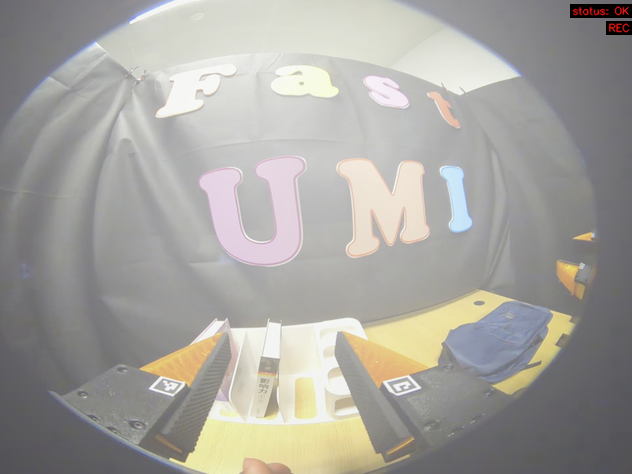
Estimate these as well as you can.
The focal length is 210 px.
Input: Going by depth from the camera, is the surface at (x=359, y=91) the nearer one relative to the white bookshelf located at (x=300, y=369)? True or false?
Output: false
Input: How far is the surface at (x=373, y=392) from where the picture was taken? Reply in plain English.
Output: 6.4 cm.
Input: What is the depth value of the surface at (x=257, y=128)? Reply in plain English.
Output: Roughly 51.1 cm.
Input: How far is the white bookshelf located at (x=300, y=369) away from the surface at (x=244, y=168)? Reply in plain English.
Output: I'd say 62.6 cm.
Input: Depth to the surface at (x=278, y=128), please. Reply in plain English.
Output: About 52.1 cm.
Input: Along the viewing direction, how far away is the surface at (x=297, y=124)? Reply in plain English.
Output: Roughly 53.1 cm from the viewpoint.
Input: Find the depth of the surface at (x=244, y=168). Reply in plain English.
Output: Roughly 50.6 cm.
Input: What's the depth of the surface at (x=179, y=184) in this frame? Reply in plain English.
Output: Close to 47.3 cm.
